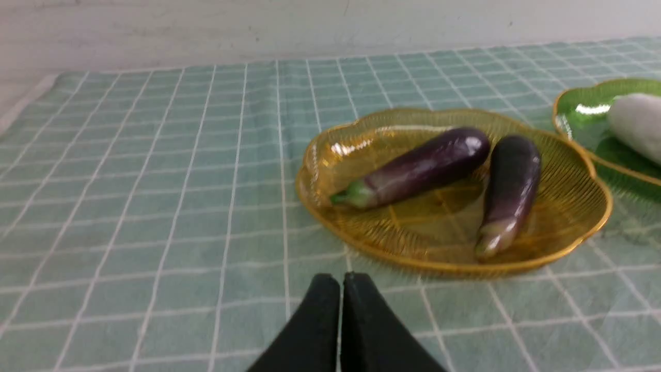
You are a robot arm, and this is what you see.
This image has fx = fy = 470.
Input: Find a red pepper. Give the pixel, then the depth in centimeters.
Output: This photo doesn't show any red pepper.
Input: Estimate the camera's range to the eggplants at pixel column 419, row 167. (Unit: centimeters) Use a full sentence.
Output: From where the picture was taken, the eggplants at pixel column 419, row 167 is about 40.7 cm away.
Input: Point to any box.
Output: I can't spot any box.
